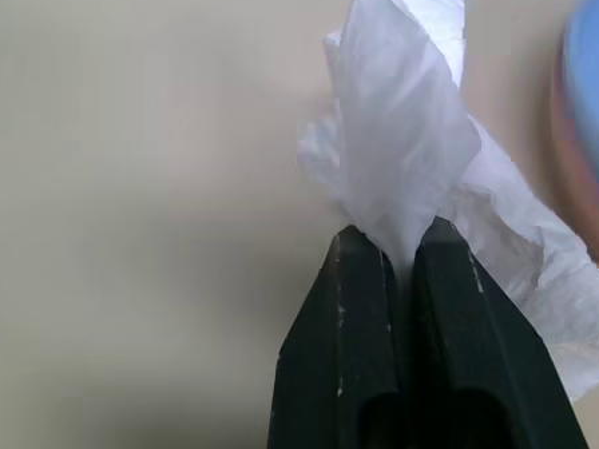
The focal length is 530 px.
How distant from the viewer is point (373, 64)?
0.077 meters

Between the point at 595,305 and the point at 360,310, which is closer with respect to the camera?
the point at 360,310

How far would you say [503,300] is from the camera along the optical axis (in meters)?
0.067

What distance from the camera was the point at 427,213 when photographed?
0.240 feet

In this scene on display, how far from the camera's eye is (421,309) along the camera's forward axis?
0.068 meters

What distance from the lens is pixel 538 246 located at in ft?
0.287

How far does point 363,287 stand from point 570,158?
0.301ft

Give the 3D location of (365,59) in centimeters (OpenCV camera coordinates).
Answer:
(1.0, -2.5, 7.8)

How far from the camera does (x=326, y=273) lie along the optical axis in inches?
2.86

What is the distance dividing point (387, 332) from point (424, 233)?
1.7 cm

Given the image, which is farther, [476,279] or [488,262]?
[488,262]

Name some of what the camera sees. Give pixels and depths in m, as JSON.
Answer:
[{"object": "crumpled white wad", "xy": [412, 111], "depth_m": 0.073}]

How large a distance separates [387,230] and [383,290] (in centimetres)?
1.1

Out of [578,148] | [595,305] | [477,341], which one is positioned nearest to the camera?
[477,341]

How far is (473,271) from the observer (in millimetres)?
68

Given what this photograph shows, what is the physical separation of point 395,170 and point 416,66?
1.5 centimetres

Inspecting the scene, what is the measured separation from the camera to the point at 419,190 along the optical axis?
7.3cm

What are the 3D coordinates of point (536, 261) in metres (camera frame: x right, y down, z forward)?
(0.040, 0.006, 0.088)
